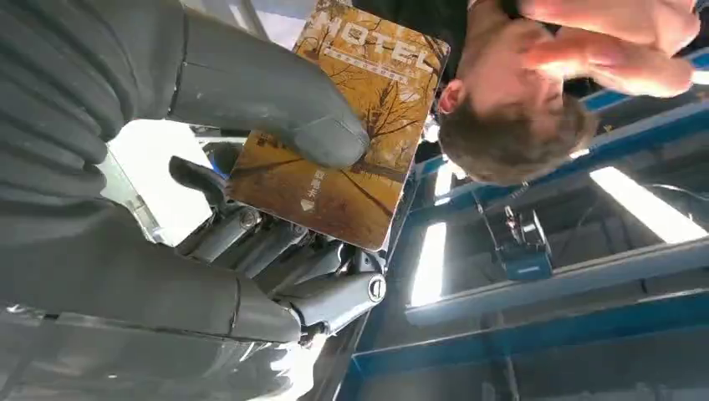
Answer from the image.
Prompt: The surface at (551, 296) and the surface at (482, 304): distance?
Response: ~42 cm

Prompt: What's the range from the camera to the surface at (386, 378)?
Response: ~254 cm

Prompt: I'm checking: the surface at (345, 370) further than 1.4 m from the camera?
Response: yes

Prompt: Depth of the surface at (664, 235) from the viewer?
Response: ~214 cm

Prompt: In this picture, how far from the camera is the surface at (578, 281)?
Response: ~217 cm

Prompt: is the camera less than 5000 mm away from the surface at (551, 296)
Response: yes

